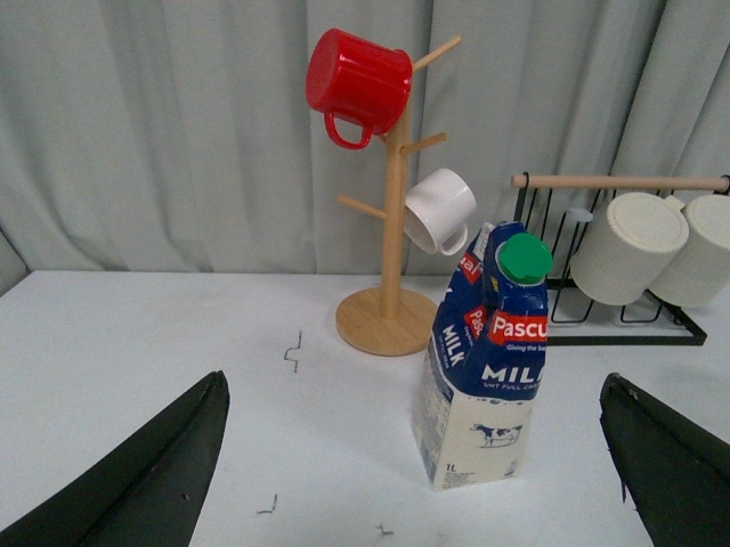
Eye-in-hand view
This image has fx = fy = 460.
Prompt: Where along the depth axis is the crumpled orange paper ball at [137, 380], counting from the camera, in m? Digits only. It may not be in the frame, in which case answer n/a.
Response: n/a

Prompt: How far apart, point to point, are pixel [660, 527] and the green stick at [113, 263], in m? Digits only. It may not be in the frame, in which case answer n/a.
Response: n/a

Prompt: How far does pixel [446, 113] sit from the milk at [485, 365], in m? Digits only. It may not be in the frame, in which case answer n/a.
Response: 0.319

